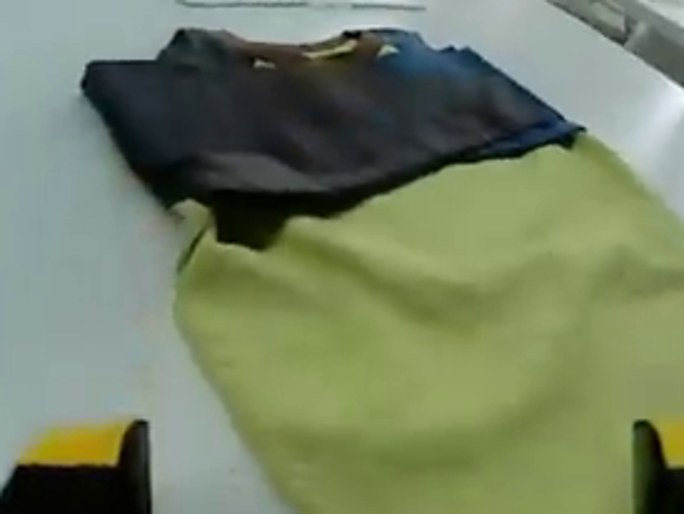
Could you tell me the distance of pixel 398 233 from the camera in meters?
0.24

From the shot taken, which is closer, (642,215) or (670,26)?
(642,215)

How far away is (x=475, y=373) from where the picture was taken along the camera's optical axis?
19.4cm

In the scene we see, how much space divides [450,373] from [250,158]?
0.13 metres

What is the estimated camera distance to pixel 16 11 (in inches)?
12.58

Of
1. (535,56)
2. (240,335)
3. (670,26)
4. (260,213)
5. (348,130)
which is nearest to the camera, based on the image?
(240,335)

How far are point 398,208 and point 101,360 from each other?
0.15 m

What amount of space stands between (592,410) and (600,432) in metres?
0.01

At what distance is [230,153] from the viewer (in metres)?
0.23

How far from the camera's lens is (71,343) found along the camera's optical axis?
163 mm

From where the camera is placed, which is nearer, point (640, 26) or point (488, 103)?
point (488, 103)

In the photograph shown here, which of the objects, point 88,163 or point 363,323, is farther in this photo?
point 88,163

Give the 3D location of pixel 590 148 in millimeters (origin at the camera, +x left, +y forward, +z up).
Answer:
(-189, 362, 80)

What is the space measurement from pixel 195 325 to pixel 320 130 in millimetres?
144

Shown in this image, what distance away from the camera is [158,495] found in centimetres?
13.7

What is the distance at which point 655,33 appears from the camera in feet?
6.89

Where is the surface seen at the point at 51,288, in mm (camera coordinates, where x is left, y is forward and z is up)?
(109, 175, -14)

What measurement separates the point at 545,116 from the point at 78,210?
0.34 metres

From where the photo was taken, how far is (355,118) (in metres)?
0.30

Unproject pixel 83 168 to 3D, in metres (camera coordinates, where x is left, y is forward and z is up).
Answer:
(0.123, 0.224, 0.039)

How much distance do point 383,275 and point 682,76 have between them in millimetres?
2817

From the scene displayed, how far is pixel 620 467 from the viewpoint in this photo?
176 mm

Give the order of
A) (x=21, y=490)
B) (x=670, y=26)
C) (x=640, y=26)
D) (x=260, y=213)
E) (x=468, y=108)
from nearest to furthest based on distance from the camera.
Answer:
(x=21, y=490), (x=260, y=213), (x=468, y=108), (x=670, y=26), (x=640, y=26)
